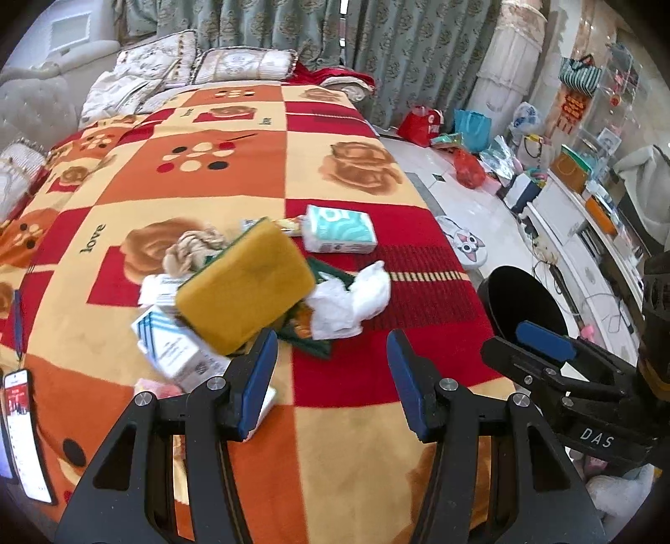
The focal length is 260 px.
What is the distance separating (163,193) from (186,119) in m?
0.359

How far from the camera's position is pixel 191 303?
164mm

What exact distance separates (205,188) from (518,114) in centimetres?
230.8

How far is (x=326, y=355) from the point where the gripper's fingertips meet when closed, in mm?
89

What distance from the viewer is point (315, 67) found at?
133.3 cm

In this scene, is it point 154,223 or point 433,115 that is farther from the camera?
point 433,115

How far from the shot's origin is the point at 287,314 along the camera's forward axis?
0.216 metres

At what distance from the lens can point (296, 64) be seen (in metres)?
1.245

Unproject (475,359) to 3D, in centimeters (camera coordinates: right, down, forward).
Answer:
(15.2, 9.0, 23.3)

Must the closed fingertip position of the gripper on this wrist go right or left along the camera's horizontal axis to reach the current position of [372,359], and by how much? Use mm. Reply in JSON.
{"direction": "right", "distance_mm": 36}

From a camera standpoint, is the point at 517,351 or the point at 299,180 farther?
the point at 299,180

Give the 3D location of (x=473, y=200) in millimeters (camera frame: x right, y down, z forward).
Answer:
(947, -491, 1485)

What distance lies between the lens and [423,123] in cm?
174.9

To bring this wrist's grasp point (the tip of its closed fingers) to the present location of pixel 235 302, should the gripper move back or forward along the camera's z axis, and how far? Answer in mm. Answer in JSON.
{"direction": "forward", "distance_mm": 45}

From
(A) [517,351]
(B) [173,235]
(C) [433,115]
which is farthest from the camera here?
(C) [433,115]

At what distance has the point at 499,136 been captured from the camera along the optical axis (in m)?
1.551

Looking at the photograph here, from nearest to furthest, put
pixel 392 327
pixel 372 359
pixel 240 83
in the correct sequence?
pixel 372 359 → pixel 392 327 → pixel 240 83

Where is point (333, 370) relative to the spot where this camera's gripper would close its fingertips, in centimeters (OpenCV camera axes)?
(0.2, 4.6, 7.7)

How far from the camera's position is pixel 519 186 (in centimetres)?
142.9

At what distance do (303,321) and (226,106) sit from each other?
27.20 inches

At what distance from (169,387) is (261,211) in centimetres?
23.8

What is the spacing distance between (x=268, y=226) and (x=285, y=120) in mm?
491

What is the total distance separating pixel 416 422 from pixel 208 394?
0.067 m

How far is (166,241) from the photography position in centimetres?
26.1

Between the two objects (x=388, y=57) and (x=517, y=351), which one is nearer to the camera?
(x=517, y=351)

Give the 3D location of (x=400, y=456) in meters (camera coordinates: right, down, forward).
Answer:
(0.056, 0.148, 0.166)

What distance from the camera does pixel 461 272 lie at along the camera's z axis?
1.026 ft
